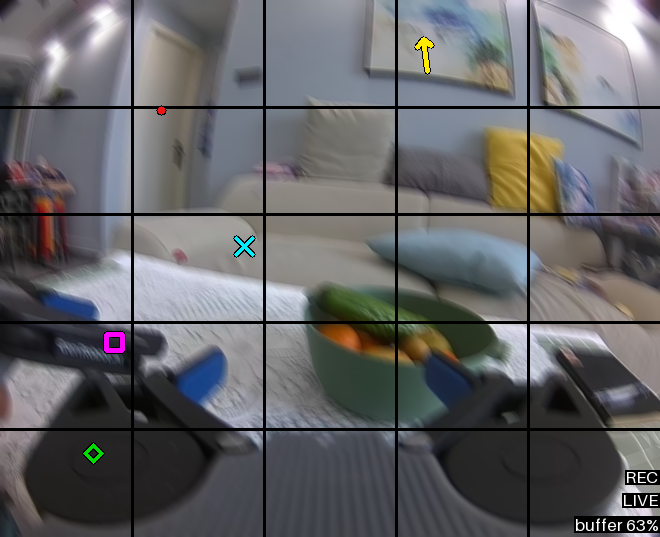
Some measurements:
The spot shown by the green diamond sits 4.2 cm from the camera.
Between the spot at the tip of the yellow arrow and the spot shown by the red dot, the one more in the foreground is the spot at the tip of the yellow arrow.
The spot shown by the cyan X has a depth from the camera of 97.4 cm.
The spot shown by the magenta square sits 11.8 cm from the camera.
